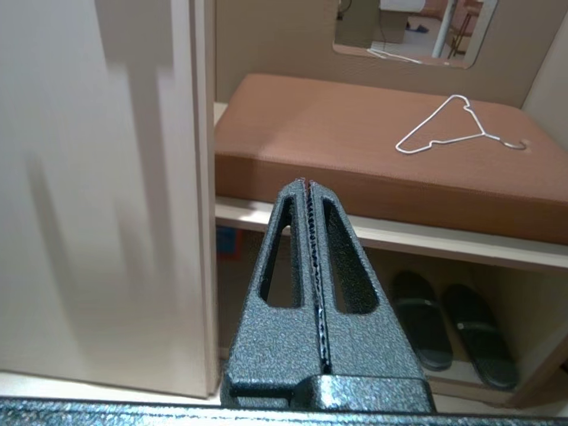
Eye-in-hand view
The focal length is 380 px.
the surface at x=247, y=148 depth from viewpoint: 26in.
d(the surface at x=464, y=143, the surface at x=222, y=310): 25in.
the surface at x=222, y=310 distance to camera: 37in.
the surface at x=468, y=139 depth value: 30in.
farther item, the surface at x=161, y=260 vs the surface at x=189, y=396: The surface at x=189, y=396.
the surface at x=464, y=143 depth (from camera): 29in.
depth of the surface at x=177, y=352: 28in.
